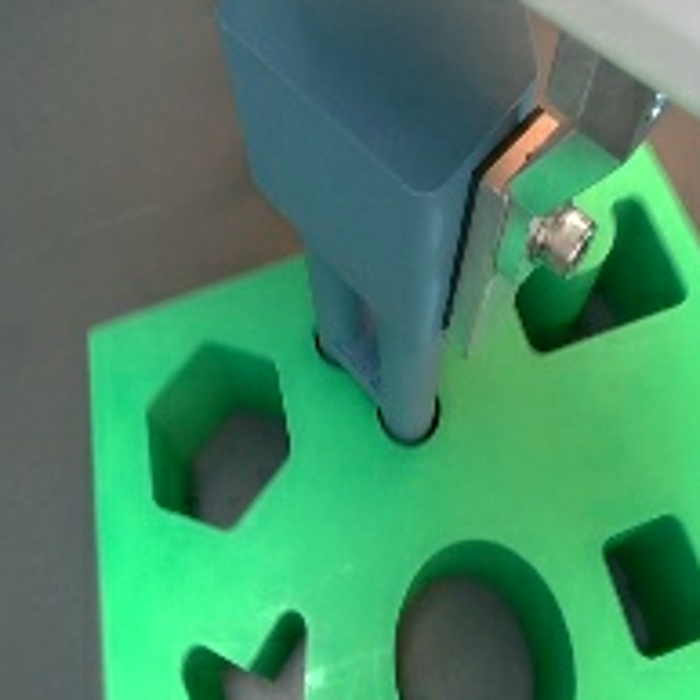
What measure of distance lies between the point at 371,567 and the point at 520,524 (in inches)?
1.90

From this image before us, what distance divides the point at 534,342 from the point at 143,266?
190 mm

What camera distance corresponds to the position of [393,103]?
11.7cm

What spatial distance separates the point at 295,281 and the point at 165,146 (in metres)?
0.139

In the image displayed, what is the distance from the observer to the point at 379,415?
0.199 m

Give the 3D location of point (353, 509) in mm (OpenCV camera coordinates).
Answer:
(1, 39, 187)

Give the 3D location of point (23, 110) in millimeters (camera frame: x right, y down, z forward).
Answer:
(-192, -106, 323)

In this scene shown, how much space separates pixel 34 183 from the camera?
0.997 ft

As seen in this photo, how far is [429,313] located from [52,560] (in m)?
0.187

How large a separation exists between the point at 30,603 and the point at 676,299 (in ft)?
0.884

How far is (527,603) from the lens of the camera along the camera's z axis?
199 millimetres

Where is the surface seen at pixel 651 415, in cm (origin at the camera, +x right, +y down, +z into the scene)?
(10.1, 1.6, 19.3)

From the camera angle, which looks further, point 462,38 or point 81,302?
point 81,302

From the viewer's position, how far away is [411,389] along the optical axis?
170 millimetres

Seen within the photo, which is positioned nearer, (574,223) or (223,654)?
(574,223)

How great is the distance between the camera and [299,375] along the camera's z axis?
204 mm

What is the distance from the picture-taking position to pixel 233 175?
0.982 feet

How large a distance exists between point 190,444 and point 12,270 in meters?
0.133

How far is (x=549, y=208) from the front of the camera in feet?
0.348

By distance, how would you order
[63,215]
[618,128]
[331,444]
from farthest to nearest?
[63,215] > [331,444] > [618,128]

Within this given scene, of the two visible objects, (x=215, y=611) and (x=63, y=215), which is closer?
(x=215, y=611)

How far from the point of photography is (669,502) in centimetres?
18.3

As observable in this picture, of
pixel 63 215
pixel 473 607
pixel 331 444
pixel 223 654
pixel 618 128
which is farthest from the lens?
pixel 63 215
